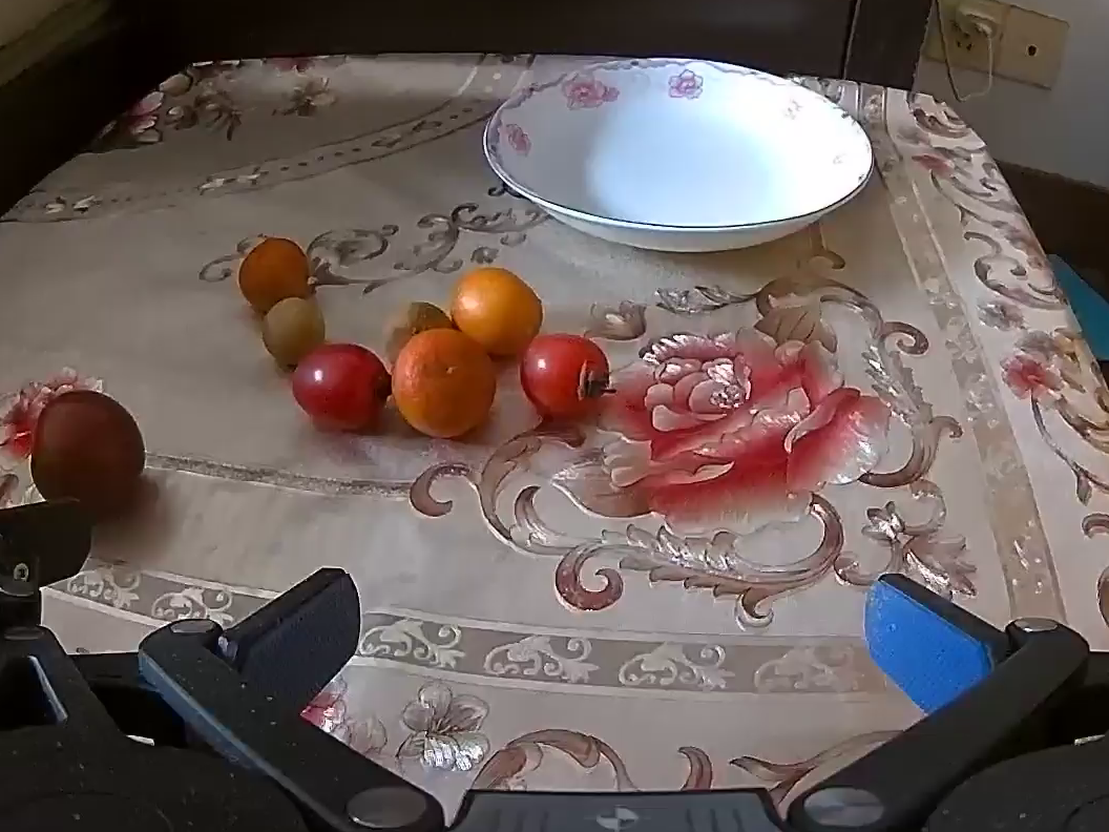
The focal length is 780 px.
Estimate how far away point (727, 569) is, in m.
0.224
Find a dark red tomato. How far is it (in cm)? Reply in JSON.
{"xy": [562, 372], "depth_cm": 25.4}
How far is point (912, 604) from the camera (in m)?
0.117
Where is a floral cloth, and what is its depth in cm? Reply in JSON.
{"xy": [631, 595], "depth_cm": 21.7}
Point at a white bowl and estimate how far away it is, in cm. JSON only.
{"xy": [655, 153], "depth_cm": 39.4}
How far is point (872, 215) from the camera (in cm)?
36.7
